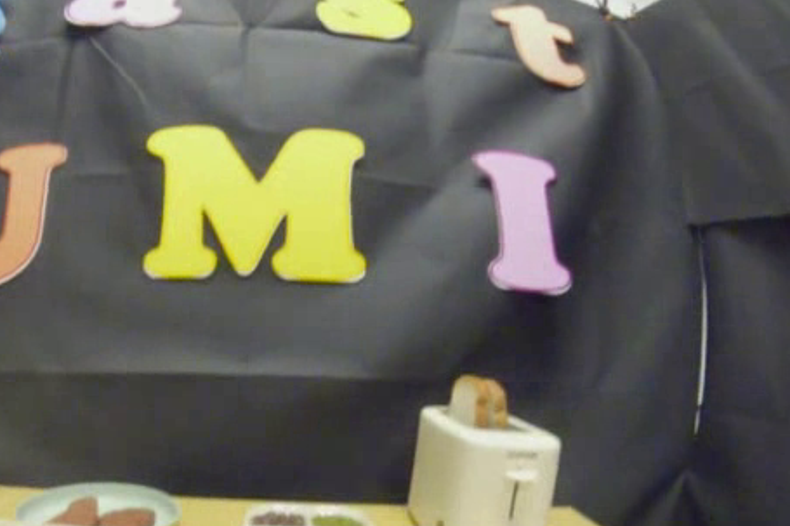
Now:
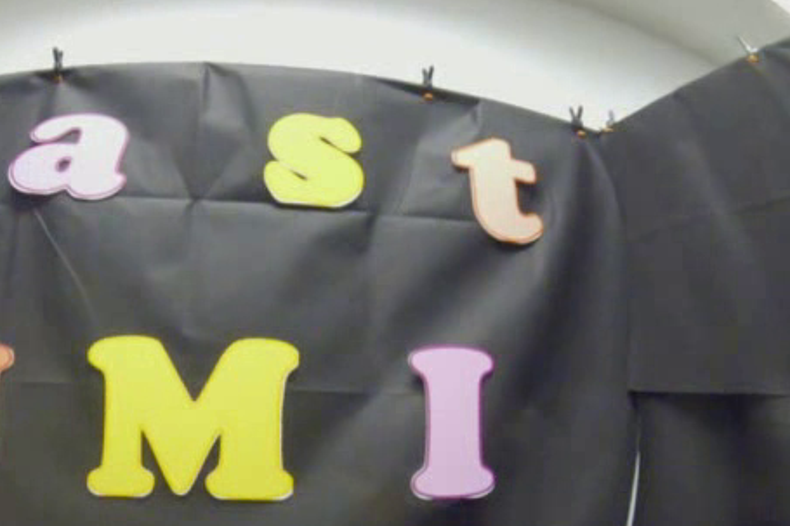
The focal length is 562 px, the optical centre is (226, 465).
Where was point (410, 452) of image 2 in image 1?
[483, 242]
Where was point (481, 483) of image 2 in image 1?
[558, 280]
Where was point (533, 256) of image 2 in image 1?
[580, 98]
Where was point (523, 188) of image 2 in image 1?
[562, 46]
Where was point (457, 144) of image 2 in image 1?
[495, 6]
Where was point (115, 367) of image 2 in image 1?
[175, 153]
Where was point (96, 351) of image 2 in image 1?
[155, 140]
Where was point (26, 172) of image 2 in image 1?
[83, 10]
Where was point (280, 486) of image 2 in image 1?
[352, 267]
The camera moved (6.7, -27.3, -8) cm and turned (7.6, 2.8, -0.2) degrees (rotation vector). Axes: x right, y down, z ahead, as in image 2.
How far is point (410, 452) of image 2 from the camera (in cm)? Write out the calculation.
Match in image 1: (483, 242)
Lens distortion: too large to triangulate
Depth ≈ 92.5 cm
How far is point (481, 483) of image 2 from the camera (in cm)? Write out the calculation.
Match in image 1: (558, 280)
Lens distortion: too large to triangulate
Depth ≈ 93.1 cm
